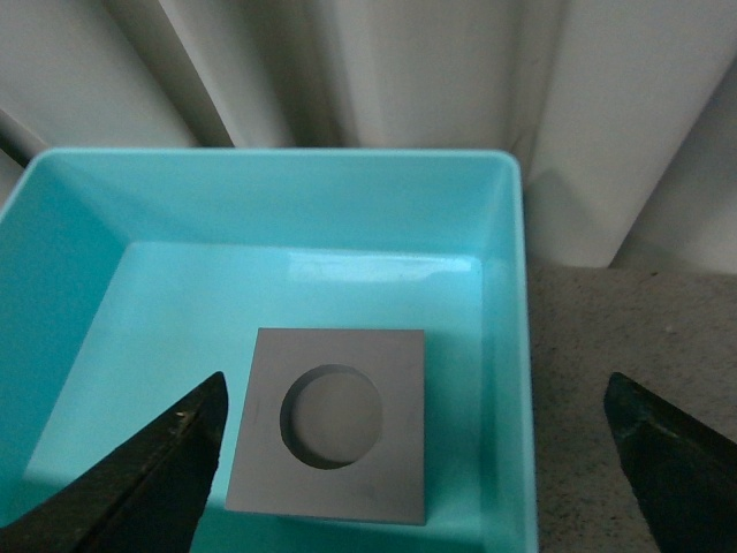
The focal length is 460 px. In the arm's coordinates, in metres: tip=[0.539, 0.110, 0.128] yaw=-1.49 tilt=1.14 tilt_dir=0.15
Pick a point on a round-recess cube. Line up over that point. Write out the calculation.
Round-recess cube: pixel (327, 433)
Going straight down, the gripper lands at: (425, 491)
Offset right in the image ≈ -0.047 m
Offset up in the image ≈ 0.029 m
Image right, in the arm's axes = (cos(yaw), sin(yaw)) = (cos(-1.49), sin(-1.49)) = (0.081, -0.997)
Image up, in the arm's axes = (-sin(yaw), cos(yaw)) = (0.997, 0.081)
Move = offset right * image right + offset up * image up = -0.047 * (0.081, -0.997) + 0.029 * (0.997, 0.081) = (0.025, 0.049) m
Target = tip + move = (0.539, 0.110) + (0.025, 0.049) = (0.564, 0.159) m
Length of the move = sqrt(0.025^2 + 0.049^2) = 0.055 m
Already lined up (within 0.02 m)? 0.055 >= 0.02, so no
